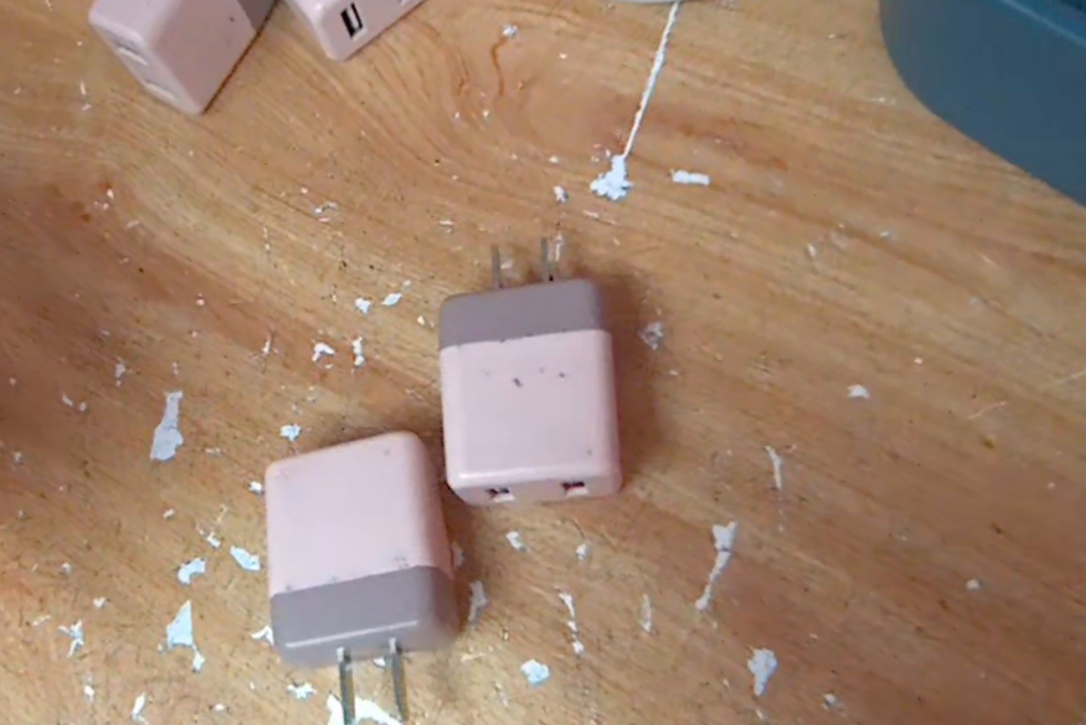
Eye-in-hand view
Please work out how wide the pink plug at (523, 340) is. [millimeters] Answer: 40 millimeters
